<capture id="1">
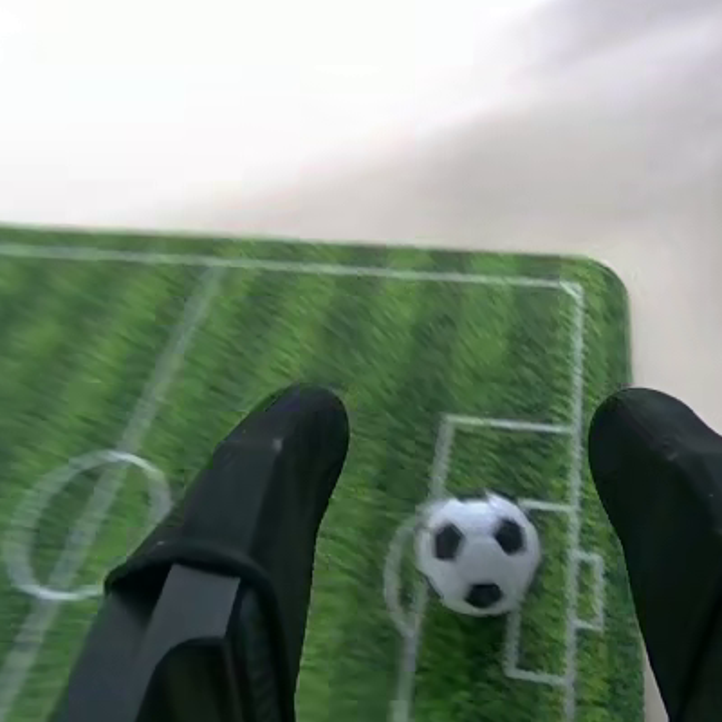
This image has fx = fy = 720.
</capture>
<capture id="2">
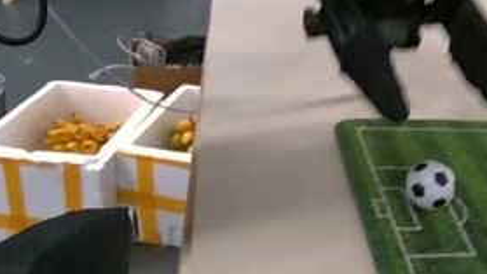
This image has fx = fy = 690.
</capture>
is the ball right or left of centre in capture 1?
Right.
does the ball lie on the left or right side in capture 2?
Right.
